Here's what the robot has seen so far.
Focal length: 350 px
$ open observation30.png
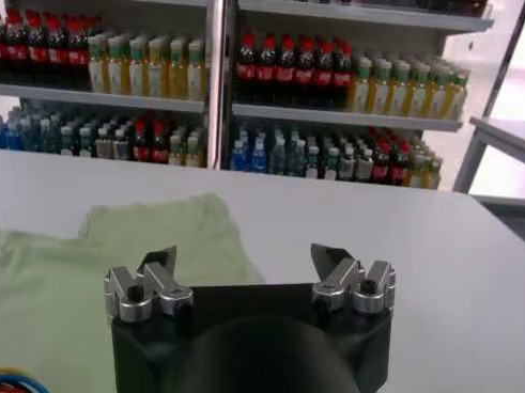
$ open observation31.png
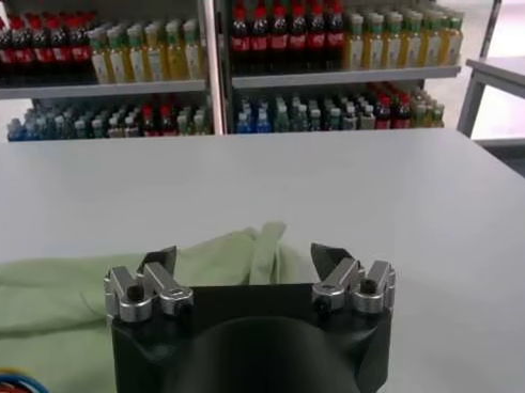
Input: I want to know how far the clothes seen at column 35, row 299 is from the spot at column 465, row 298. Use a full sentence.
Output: The distance separating the clothes seen at column 35, row 299 and the spot at column 465, row 298 is roughly 0.363 m.
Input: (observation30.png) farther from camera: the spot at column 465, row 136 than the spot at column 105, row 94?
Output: Yes.
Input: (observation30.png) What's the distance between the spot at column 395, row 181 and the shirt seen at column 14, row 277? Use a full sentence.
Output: From the spot at column 395, row 181 to the shirt seen at column 14, row 277 it is 1.333 m.
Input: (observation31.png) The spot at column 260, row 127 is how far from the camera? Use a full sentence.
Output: The distance from the camera to the spot at column 260, row 127 is 1.409 m.
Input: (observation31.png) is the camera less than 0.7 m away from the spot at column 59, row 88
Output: No.
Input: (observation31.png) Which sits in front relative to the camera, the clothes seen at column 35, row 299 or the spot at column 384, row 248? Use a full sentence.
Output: Between the clothes seen at column 35, row 299 and the spot at column 384, row 248, the one that comes first in depth is the clothes seen at column 35, row 299.
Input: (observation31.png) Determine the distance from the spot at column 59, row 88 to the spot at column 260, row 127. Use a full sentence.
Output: Going straight from the spot at column 59, row 88 to the spot at column 260, row 127 covers 0.772 m.
